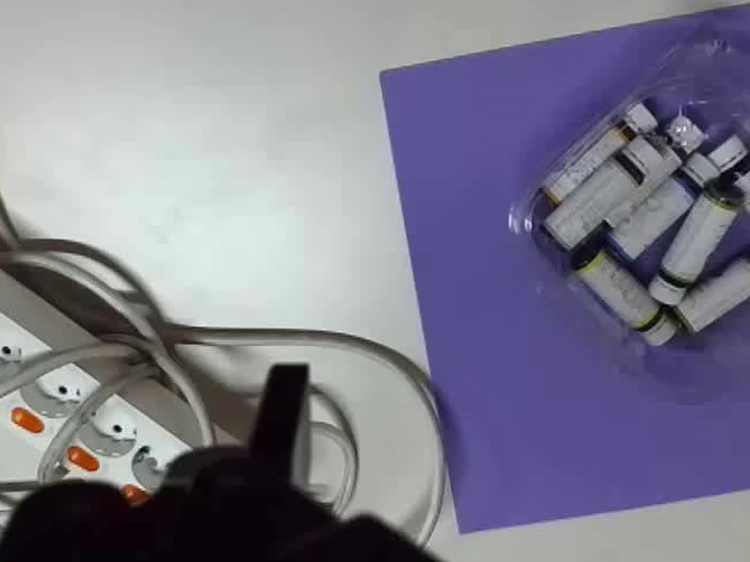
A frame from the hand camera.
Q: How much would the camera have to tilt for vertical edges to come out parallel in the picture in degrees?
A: 73
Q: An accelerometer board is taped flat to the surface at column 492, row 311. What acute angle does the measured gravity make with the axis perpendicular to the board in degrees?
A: 1
